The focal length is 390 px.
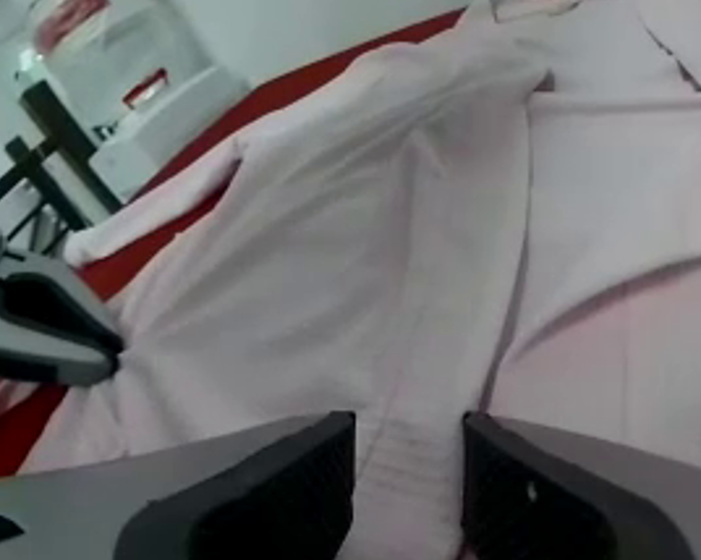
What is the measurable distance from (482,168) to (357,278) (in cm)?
8.1

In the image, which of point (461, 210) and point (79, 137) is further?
point (79, 137)

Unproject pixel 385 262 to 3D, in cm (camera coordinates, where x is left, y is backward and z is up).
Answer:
(-1.6, -18.0, 0.8)

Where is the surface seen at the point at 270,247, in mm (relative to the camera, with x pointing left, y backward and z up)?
(48, -236, 19)

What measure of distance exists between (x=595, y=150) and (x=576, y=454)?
0.134m

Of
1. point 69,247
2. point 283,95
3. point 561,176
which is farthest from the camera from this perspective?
point 283,95

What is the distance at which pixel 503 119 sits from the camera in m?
0.196

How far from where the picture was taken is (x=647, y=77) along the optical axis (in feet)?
0.542

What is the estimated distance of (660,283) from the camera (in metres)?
0.102

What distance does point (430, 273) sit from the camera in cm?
15.8

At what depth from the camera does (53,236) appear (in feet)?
8.637

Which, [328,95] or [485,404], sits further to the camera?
[328,95]

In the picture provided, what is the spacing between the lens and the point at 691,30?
0.166m

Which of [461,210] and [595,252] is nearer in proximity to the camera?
[595,252]

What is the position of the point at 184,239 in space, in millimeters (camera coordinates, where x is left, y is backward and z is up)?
(128, -296, 29)

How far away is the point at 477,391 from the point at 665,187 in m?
0.102

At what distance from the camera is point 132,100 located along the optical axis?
27.61 inches

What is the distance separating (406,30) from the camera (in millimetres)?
533

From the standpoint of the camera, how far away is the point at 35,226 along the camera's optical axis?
268.0cm

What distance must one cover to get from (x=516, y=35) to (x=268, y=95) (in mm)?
482

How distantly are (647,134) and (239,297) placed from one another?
0.725ft

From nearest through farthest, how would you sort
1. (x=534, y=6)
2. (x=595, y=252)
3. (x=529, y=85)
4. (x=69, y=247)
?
(x=595, y=252), (x=529, y=85), (x=534, y=6), (x=69, y=247)

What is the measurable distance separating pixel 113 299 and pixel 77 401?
0.104m
